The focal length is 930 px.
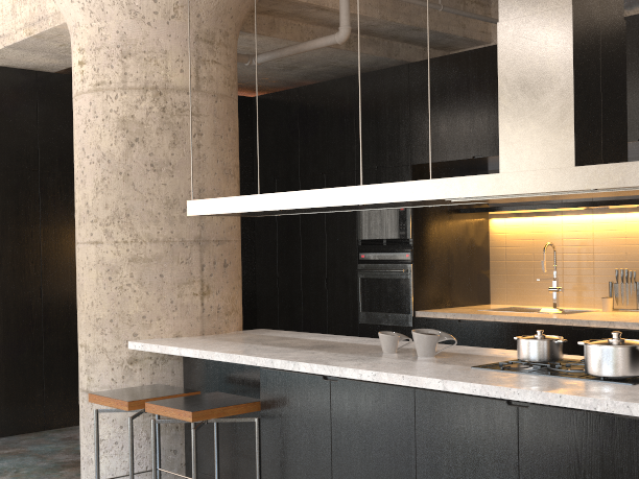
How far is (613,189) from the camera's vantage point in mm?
3448

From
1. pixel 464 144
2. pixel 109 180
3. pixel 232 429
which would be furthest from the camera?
pixel 464 144

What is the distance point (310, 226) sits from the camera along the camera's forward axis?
343 inches

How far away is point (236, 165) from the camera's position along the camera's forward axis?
6288mm

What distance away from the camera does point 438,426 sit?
12.3 feet

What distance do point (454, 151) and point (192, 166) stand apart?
7.69 ft

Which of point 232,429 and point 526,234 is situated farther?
point 526,234

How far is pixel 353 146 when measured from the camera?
27.0 feet

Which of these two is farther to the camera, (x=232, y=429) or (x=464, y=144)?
(x=464, y=144)

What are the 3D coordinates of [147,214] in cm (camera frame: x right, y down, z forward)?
(-106, -15, 584)

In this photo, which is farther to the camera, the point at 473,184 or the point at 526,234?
the point at 526,234

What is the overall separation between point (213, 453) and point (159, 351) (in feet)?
2.39

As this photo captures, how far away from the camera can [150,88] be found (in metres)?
5.85

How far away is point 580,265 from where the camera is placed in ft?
24.9

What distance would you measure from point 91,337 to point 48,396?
2.27 metres

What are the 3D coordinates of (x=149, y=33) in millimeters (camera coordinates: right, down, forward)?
(-1042, -1270, 5852)

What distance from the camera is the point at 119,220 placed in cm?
586

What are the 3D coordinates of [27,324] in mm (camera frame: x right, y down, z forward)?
(-2407, 703, 7877)

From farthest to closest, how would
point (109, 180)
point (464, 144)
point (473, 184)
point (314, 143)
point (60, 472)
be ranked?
point (314, 143), point (464, 144), point (60, 472), point (109, 180), point (473, 184)

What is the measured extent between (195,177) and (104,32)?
3.44 ft

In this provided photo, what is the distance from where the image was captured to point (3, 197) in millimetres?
7771

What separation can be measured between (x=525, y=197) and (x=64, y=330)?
17.3ft

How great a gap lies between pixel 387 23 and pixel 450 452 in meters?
4.68
